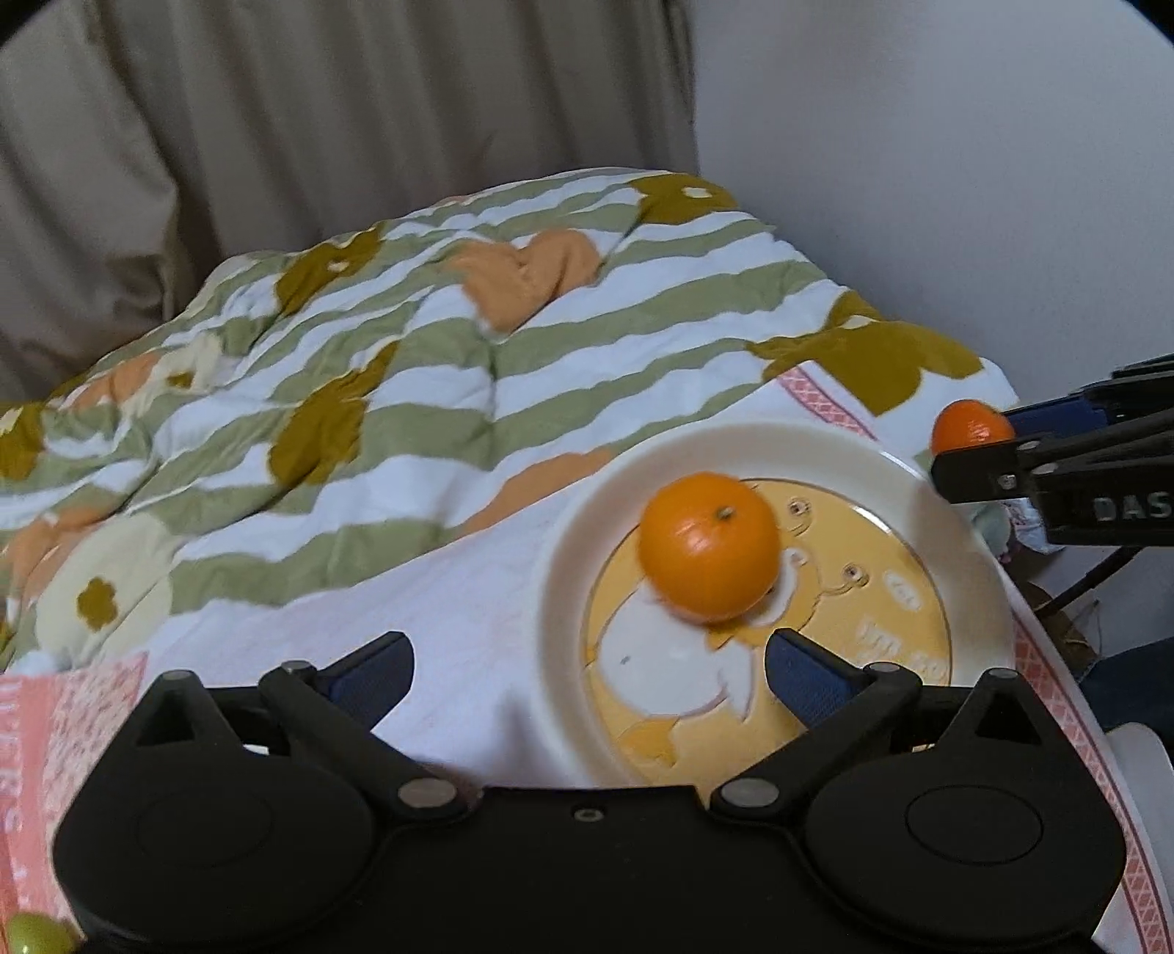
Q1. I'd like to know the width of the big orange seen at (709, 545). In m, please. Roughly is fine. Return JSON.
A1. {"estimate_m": 0.06}

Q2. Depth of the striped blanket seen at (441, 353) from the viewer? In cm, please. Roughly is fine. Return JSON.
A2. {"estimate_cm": 60}

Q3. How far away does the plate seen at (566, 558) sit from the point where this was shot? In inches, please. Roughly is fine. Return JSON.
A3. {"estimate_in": 9}

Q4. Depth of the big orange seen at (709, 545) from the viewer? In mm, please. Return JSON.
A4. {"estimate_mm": 196}

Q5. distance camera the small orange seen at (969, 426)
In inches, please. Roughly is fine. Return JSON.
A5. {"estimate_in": 6}

